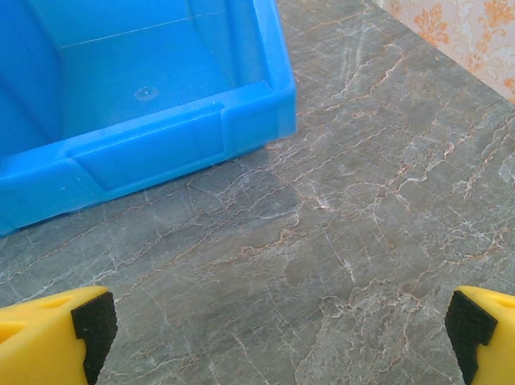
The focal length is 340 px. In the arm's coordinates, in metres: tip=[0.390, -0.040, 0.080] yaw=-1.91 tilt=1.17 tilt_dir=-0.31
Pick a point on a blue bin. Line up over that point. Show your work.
Blue bin: at (142, 78)
Spot straight below the gripper: (290, 359)
Error right in the picture ≈ -0.117 m
Error up in the picture ≈ 0.209 m
Picture right, in the arm's axes = (cos(yaw), sin(yaw)) = (cos(-1.91), sin(-1.91)) = (-0.333, -0.943)
Picture up, in the arm's axes = (-sin(yaw), cos(yaw)) = (0.943, -0.333)
Move = error right * picture right + error up * picture up = -0.117 * (-0.333, -0.943) + 0.209 * (0.943, -0.333) = (0.236, 0.041) m
Goal = tip + move = (0.390, -0.040) + (0.236, 0.041) = (0.626, 0.001) m
Distance to move = sqrt(0.236^2 + 0.041^2) = 0.240 m
Lined up already (within 0.02 m)? 0.240 >= 0.02, so no
